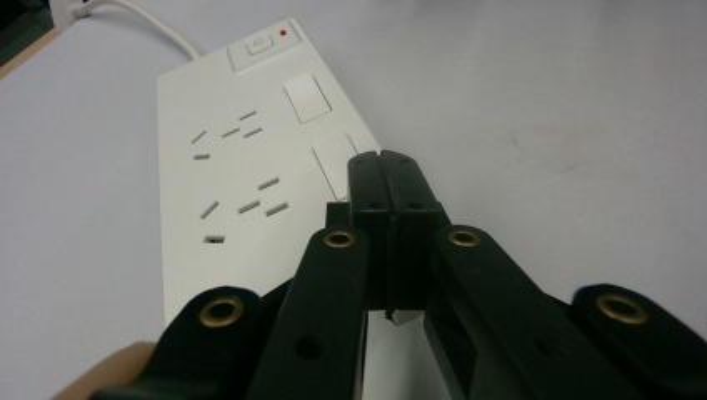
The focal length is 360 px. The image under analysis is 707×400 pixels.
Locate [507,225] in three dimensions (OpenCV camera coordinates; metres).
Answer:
(0.054, 0.009, 0.127)

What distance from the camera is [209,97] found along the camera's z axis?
178 millimetres

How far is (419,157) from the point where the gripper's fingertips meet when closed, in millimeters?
51

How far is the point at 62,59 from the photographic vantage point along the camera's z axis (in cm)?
31.7

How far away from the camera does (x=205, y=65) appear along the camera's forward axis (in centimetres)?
19.7

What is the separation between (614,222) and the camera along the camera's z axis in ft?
0.388

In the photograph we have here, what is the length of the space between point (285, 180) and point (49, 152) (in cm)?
20.1

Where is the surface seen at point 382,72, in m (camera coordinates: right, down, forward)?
(0.016, -0.069, 0.195)

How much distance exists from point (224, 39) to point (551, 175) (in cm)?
23.9

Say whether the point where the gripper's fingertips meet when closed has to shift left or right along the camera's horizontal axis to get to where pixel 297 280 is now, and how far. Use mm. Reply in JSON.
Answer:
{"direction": "left", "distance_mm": 20}

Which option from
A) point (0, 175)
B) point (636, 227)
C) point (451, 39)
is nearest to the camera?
point (636, 227)

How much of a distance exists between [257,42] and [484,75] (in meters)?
0.118

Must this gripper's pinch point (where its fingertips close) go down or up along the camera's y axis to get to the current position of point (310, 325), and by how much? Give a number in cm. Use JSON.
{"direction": "down", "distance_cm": 1.7}

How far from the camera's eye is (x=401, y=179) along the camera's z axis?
9.8 centimetres

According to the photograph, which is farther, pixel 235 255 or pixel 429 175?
pixel 429 175

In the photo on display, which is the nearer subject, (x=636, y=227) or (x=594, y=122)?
(x=636, y=227)

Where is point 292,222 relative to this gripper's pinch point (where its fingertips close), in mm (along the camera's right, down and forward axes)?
(-30, 6, 11)

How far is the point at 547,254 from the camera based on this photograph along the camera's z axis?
11.8 centimetres

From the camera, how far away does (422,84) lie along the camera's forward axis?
182 mm

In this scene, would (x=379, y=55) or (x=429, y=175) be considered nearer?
(x=429, y=175)

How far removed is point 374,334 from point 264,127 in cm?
9.6

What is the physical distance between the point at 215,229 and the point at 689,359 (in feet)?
0.410

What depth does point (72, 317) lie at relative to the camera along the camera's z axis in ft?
0.496

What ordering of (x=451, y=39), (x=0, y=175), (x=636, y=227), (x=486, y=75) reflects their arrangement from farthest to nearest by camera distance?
(x=0, y=175), (x=451, y=39), (x=486, y=75), (x=636, y=227)

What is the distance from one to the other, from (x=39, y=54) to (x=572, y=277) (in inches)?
17.94

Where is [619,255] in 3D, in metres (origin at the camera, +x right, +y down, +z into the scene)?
(0.083, 0.017, 0.112)

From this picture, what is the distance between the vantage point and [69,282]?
0.163m
